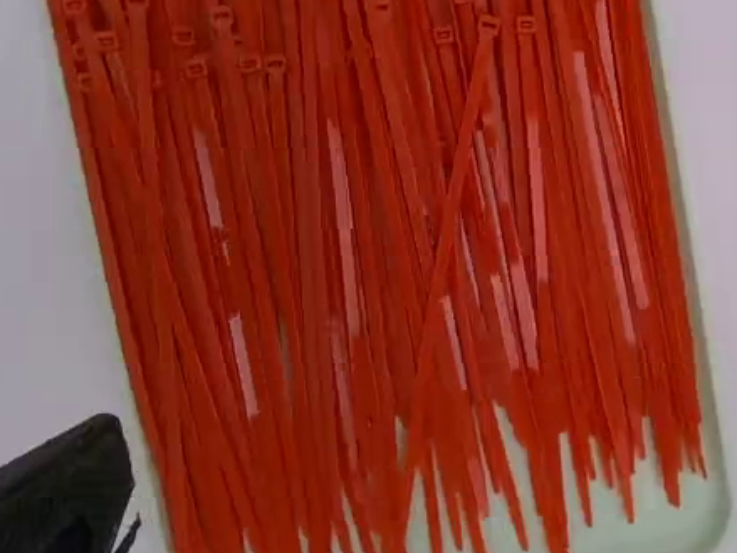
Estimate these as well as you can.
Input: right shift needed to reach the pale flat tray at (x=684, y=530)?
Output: Yes
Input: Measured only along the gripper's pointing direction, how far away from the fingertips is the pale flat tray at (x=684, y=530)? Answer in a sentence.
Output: I'd say 5.9 inches.
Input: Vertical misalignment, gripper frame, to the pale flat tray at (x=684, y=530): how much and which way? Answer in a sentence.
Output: Move 8.4 inches down.
